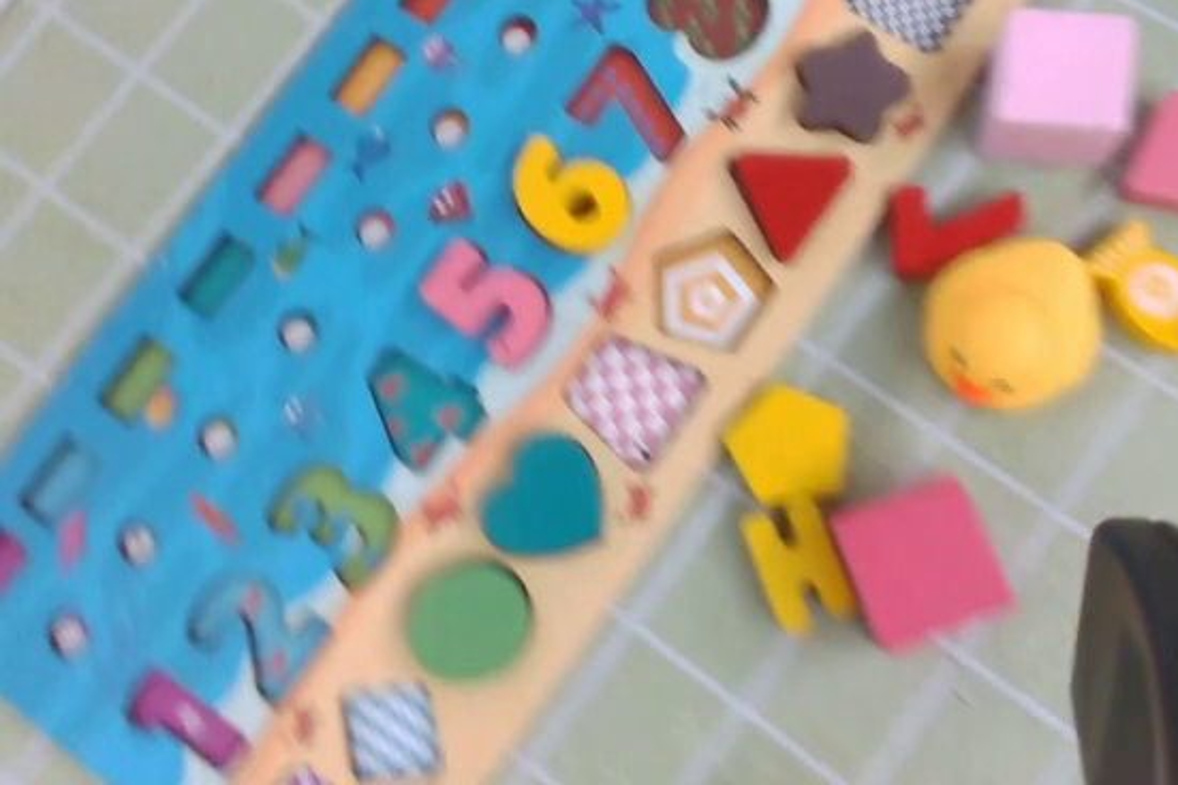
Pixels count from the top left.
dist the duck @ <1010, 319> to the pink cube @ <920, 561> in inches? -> 2.7 inches.
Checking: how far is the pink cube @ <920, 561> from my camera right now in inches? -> 13.3 inches.
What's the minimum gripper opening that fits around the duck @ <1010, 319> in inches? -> 1.9 inches.
